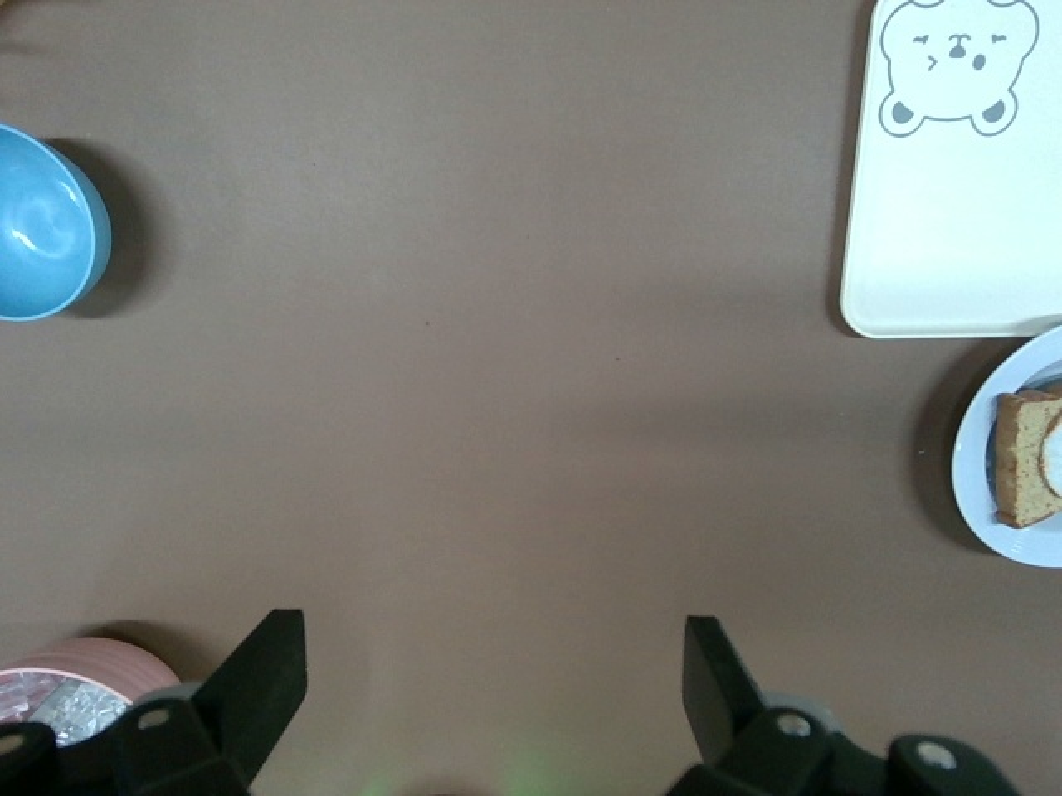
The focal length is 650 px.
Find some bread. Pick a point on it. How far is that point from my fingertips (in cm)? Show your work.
Where the fingertips would meet: pixel (495, 648), depth: about 16.4 cm
Bread: pixel (1031, 413), depth: about 49.4 cm
Forward = object depth - fingertip depth = 49.4 - 16.4 = 33.0 cm
Right of the fingertips: about 39.4 cm
Down from the fingertips: about -5.6 cm
Total distance = sqrt(forward^2 + right^2 + down^2) = sqrt(33.0^2 + 39.4^2 + (-5.6)^2) = 51.7 cm
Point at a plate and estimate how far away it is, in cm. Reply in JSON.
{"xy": [1034, 365], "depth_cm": 50.3}
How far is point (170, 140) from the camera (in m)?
0.479
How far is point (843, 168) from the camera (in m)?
0.491
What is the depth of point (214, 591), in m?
0.575
